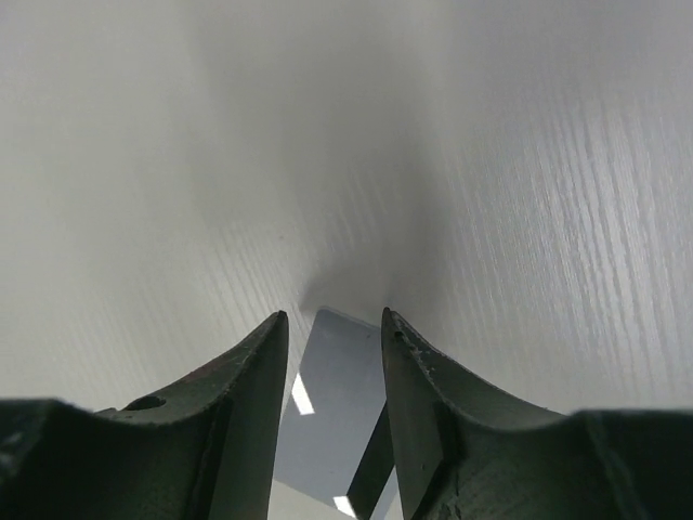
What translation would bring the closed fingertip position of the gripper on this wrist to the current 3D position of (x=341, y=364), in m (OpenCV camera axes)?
(0.002, 0.018, 0.010)

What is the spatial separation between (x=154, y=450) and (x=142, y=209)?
0.137 m

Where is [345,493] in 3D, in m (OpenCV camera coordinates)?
(0.000, 0.095, 0.175)

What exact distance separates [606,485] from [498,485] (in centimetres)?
2.3

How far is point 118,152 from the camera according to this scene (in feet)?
0.521

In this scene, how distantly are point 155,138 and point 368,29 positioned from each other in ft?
0.277

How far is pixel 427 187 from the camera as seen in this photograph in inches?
5.34

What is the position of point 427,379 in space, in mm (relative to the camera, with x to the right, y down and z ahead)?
(17, 24, 88)

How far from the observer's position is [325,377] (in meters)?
0.162

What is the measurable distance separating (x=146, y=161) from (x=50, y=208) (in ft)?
0.173

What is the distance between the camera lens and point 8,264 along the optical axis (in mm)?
186

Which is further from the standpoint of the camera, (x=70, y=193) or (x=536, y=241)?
(x=70, y=193)

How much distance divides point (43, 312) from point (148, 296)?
0.192ft

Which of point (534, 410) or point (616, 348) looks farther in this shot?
point (616, 348)

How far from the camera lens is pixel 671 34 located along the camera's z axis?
0.363 ft

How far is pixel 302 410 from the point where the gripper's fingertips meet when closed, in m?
0.045

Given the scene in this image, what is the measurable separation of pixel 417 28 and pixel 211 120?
0.074 meters

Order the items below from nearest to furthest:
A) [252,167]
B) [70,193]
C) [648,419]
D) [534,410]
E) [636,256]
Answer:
[648,419], [534,410], [636,256], [252,167], [70,193]

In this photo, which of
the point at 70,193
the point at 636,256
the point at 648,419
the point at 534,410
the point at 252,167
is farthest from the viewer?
the point at 70,193

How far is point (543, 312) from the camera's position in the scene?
0.450 feet

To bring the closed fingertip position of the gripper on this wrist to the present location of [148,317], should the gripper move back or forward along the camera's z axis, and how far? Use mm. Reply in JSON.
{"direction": "forward", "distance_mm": 26}

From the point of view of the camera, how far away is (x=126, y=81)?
15.1cm

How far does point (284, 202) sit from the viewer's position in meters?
0.148

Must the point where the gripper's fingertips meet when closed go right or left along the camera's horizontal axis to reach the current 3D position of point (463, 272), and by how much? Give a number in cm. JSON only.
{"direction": "right", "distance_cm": 4.2}

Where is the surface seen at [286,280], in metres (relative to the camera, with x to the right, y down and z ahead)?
(-0.022, 0.006, 0.156)

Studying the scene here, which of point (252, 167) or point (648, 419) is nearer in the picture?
point (648, 419)

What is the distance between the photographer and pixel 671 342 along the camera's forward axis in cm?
13.0
